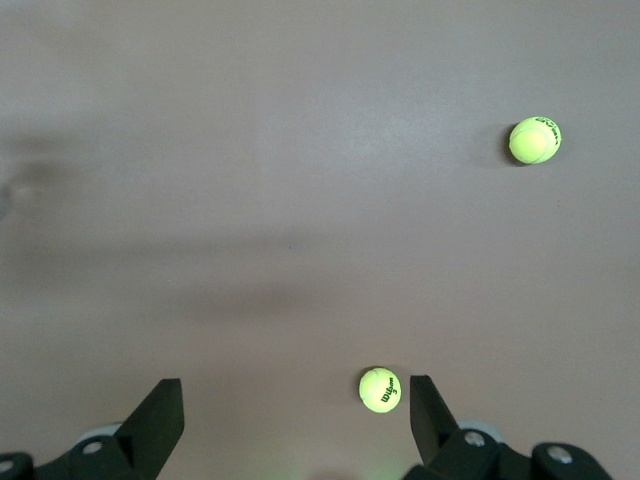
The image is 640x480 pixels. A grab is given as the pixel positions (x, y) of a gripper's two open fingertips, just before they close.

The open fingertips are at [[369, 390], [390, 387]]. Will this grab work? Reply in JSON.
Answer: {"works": false, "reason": "too_narrow"}

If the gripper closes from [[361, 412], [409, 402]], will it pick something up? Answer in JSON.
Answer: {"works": false, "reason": "slips"}

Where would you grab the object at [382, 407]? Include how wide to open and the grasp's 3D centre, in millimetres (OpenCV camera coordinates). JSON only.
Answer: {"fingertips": [[354, 392], [404, 381]], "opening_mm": 85, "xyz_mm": [94, 241, 639]}

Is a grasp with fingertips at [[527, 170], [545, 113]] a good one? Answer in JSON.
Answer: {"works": true}

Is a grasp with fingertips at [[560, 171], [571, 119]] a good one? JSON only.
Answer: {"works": false, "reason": "misses"}

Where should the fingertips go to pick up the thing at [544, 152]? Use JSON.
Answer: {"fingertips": [[528, 111], [533, 169]]}

